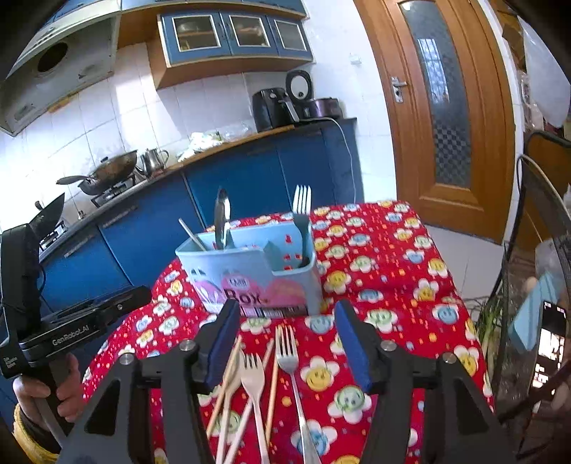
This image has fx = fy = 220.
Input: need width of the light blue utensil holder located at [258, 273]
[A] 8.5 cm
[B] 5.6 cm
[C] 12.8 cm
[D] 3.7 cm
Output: [C]
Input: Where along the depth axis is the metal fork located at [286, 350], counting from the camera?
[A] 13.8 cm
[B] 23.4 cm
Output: [B]
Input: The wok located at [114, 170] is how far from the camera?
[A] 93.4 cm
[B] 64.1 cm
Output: [B]
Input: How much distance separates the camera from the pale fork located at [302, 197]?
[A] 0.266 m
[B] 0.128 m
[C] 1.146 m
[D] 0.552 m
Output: [A]
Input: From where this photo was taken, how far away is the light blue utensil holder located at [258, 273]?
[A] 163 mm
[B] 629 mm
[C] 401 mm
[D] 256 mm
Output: [D]
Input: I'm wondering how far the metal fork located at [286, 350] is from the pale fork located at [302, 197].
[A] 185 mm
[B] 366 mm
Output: [A]
